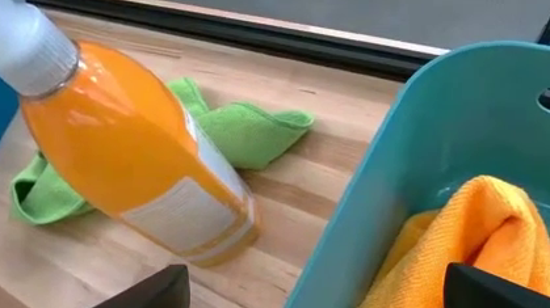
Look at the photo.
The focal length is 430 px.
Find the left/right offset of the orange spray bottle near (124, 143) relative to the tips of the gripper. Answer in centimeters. 9.0 centimeters left
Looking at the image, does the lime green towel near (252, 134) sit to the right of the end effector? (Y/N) N
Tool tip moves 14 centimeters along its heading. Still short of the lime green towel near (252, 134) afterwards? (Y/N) Y
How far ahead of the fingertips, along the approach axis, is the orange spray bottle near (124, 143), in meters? Approx. 0.117 meters
